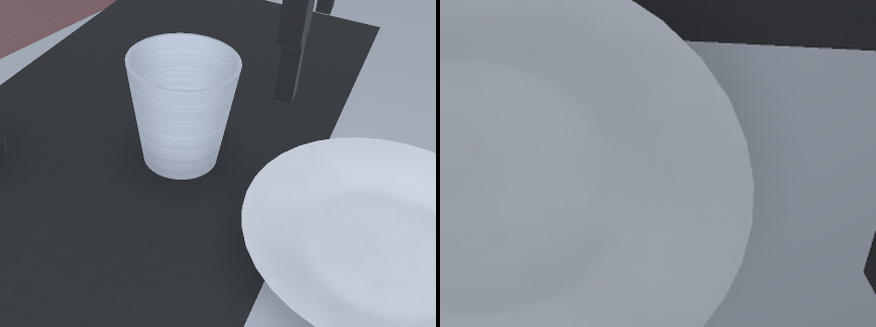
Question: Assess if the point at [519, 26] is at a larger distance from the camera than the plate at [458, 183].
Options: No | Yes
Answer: No

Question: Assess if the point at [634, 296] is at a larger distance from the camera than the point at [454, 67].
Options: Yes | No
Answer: Yes

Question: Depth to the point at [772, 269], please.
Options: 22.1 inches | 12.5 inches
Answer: 12.5 inches

